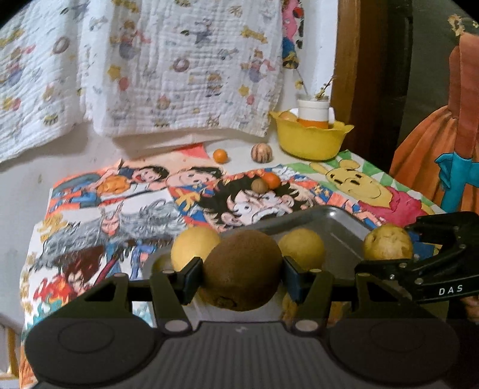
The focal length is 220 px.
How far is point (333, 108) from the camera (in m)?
0.589
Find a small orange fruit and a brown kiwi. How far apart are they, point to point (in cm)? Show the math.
Small orange fruit: pixel (273, 181), depth ≈ 39.1 cm
Brown kiwi: pixel (242, 270), depth ≈ 12.7 cm
Gap in the image plane ≈ 10.0 cm
Depth gap = 39.1 - 12.7 = 26.4 cm
Total distance = √(gap in the image plane² + depth gap²) = √(10.0² + 26.4²) = 28.2 cm
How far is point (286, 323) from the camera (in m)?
0.061
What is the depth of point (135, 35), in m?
0.289
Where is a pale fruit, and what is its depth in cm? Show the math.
Pixel: (198, 241)
Opposite edges: (170, 255), (219, 235)
Size in pixels = √((219 - 170)² + (255 - 235)²) = 53 px
Real size ≈ 5.3 cm
Depth = focal length · real size / size in pixels = 220 · 5.3 / 53 = 22.0 cm
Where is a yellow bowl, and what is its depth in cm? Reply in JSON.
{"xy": [311, 143], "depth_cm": 49.0}
